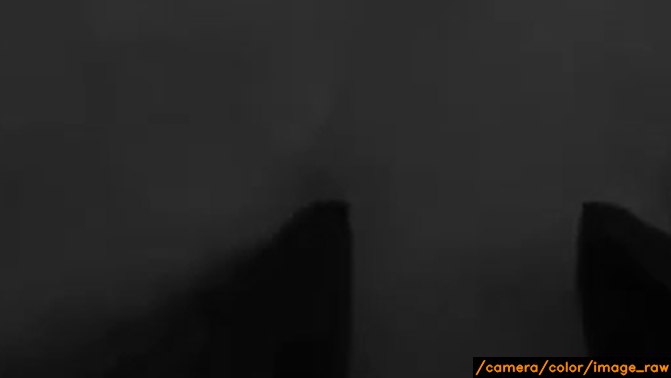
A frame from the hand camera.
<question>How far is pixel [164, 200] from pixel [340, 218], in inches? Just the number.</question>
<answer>1.2</answer>
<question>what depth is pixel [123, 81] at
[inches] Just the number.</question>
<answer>4.5</answer>
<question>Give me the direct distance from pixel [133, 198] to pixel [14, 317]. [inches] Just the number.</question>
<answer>0.9</answer>
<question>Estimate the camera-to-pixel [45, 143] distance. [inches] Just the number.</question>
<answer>4.5</answer>
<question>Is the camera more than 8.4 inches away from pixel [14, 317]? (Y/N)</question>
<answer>N</answer>
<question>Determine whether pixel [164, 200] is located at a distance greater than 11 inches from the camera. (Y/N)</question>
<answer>N</answer>
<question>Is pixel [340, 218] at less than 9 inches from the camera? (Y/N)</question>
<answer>Y</answer>
